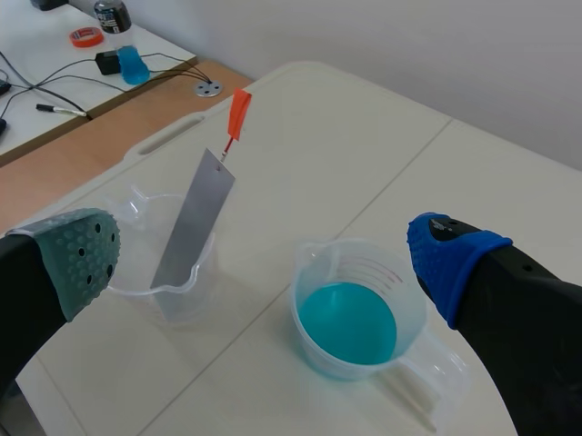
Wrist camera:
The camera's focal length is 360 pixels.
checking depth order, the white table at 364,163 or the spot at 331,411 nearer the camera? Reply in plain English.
The spot at 331,411 is the nearer one.
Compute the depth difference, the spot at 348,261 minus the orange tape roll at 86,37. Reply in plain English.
My estimate is -77.7 centimeters.
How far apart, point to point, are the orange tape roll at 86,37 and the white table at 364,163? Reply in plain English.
Somewhere around 105.5 centimeters.
